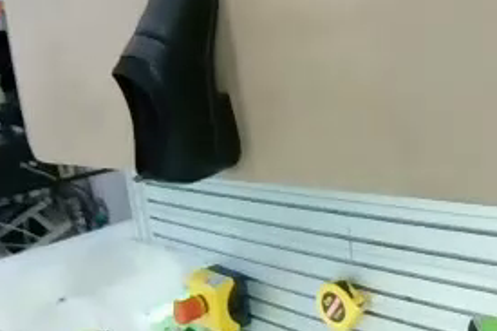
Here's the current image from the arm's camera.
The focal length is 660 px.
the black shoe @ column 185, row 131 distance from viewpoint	59.0 cm.
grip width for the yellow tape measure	6.0 cm.
